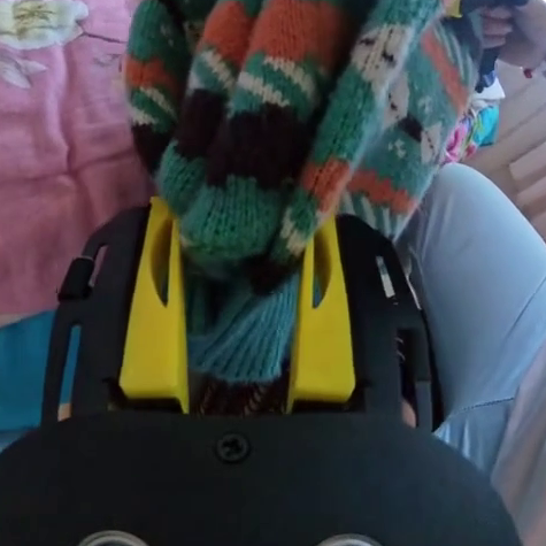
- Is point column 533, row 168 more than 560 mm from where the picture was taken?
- Yes
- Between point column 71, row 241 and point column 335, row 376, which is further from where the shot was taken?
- Point column 71, row 241
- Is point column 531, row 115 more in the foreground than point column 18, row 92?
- No
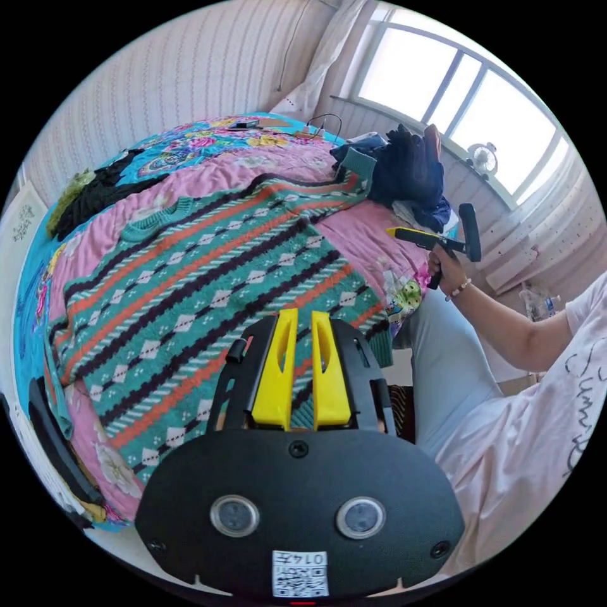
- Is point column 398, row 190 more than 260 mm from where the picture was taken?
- Yes
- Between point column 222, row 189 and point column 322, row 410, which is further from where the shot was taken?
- Point column 222, row 189
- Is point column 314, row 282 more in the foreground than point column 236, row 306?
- No
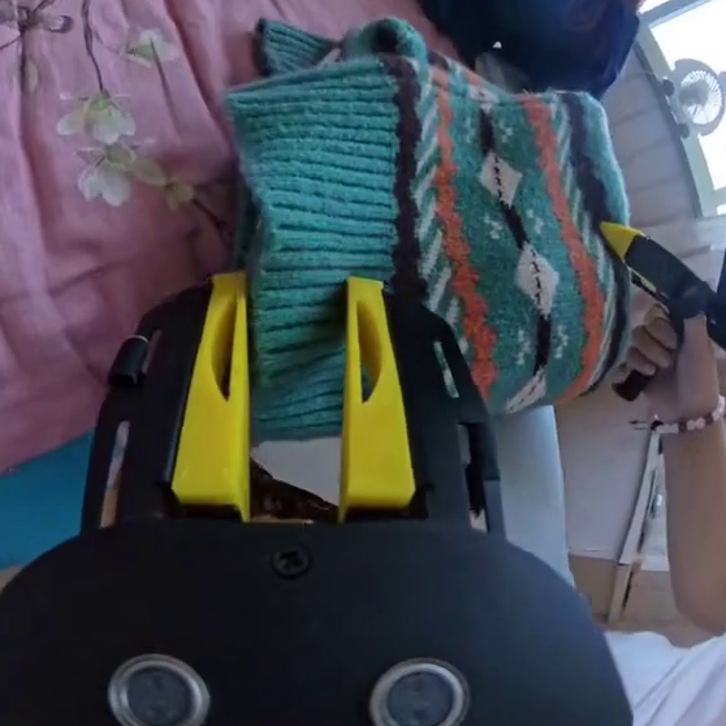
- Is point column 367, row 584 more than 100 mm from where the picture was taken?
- No
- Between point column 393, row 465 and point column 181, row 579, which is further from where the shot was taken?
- Point column 393, row 465
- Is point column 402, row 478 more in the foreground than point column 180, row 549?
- No
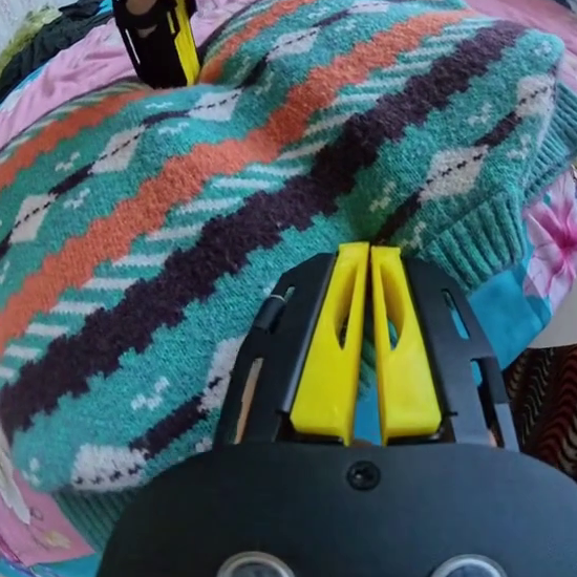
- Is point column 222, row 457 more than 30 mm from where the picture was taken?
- Yes
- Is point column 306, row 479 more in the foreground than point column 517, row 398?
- Yes
